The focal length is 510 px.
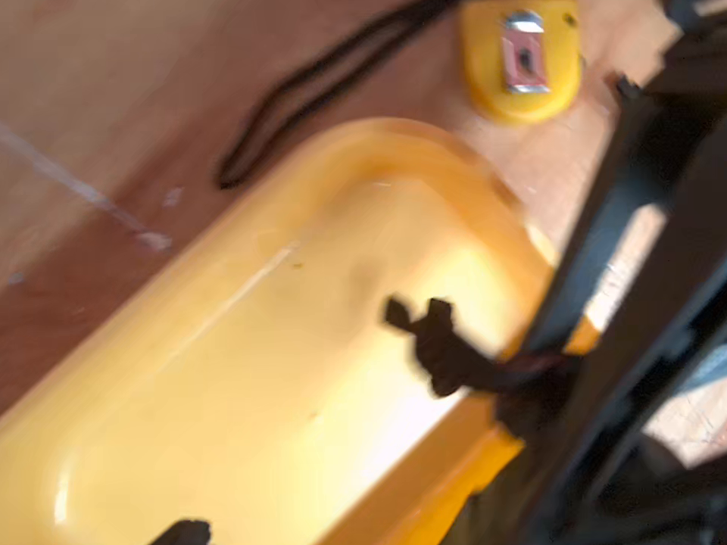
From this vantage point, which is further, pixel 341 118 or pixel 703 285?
pixel 341 118

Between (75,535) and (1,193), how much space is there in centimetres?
14.6

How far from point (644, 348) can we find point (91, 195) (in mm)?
242

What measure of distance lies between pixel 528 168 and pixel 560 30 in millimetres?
62

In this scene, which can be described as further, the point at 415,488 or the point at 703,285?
the point at 415,488

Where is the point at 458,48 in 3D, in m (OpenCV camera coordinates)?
(0.048, -0.104, 0.244)

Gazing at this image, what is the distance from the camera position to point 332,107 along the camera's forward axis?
0.246 m

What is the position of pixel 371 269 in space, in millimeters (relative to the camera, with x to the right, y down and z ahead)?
(6, -2, 249)

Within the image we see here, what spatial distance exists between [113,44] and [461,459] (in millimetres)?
242

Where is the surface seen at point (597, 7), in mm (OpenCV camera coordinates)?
(121, -129, 244)

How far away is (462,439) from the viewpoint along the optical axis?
255 millimetres

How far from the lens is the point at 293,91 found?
9.65 inches

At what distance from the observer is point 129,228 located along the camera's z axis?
249mm

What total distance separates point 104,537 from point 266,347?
0.354 ft

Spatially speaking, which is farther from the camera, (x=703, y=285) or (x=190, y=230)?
(x=190, y=230)

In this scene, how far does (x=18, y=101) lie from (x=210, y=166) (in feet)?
0.265

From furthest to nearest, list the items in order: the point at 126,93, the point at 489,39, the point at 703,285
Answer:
the point at 126,93, the point at 489,39, the point at 703,285

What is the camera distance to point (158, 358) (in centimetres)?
25.1

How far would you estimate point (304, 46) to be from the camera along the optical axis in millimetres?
244

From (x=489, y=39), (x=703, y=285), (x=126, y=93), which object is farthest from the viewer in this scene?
(x=126, y=93)

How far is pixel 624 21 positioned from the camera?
0.244 m

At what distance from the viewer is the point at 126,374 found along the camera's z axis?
0.249 m

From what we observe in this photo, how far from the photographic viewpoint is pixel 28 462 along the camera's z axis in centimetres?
23.4
